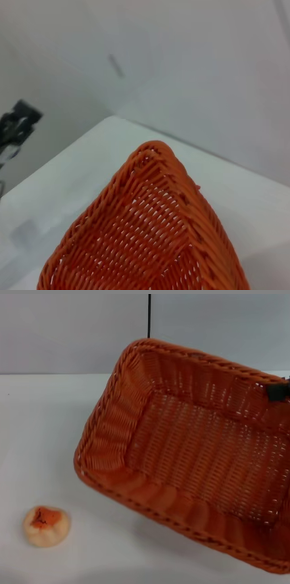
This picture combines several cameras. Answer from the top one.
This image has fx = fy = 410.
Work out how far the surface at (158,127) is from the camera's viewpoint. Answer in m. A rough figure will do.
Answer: 0.72
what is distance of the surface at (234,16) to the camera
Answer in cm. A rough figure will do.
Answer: 36
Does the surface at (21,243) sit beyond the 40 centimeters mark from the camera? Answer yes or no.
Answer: yes
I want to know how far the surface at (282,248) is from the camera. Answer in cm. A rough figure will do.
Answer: 44
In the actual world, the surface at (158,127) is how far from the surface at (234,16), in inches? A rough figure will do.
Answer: 14
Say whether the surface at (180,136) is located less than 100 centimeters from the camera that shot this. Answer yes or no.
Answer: yes
